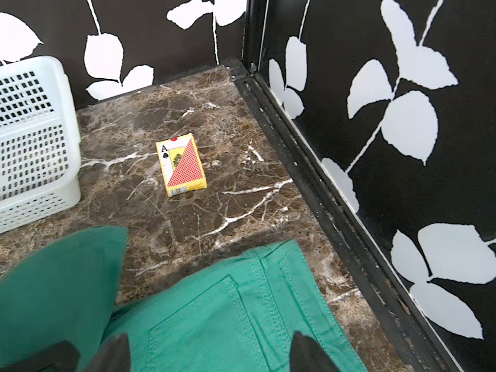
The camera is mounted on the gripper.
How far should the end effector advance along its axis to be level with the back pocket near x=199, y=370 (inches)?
5.5 in

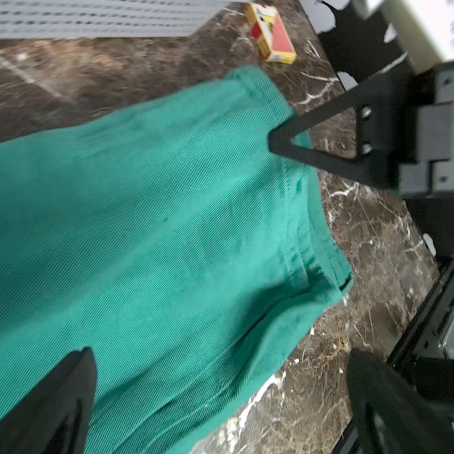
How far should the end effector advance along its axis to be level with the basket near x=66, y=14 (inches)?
9.9 in

